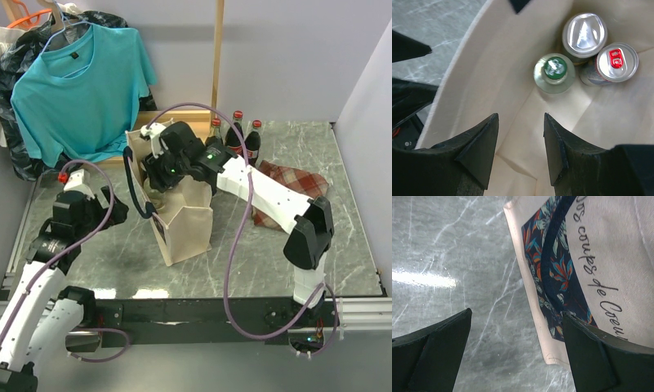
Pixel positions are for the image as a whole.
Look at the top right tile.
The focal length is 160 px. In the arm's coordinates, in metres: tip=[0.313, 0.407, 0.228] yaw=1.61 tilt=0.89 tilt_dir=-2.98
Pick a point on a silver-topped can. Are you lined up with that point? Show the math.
Silver-topped can: at (584, 33)
Going straight down, the gripper lands at: (539, 106)
Offset right in the picture ≈ 0.068 m
Offset up in the picture ≈ 0.098 m
Picture right, in the arm's axes = (cos(yaw), sin(yaw)) = (cos(1.61), sin(1.61)) = (-0.039, 0.999)
Picture up, in the arm's axes = (-sin(yaw), cos(yaw)) = (-0.999, -0.039)
Move = offset right * picture right + offset up * picture up = 0.068 * (-0.039, 0.999) + 0.098 * (-0.999, -0.039) = (-0.101, 0.064) m
Target = tip + move = (0.313, 0.407) + (-0.101, 0.064) = (0.212, 0.471) m
Length of the move = sqrt((-0.101)^2 + 0.064^2) = 0.120 m
Lined up (within 0.02 m)? 0.120 >= 0.02, so no
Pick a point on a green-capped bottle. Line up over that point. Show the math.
Green-capped bottle: at (553, 72)
Going straight down, the gripper lands at: (539, 106)
Offset right in the picture ≈ 0.031 m
Offset up in the picture ≈ 0.047 m
Picture right, in the arm's axes = (cos(yaw), sin(yaw)) = (cos(1.61), sin(1.61)) = (-0.039, 0.999)
Picture up, in the arm's axes = (-sin(yaw), cos(yaw)) = (-0.999, -0.039)
Move = offset right * picture right + offset up * picture up = 0.031 * (-0.039, 0.999) + 0.047 * (-0.999, -0.039) = (-0.048, 0.029) m
Target = tip + move = (0.313, 0.407) + (-0.048, 0.029) = (0.265, 0.436) m
Length of the move = sqrt((-0.048)^2 + 0.029^2) = 0.056 m
Lined up to begin with (within 0.02 m)? 0.056 >= 0.02, so no
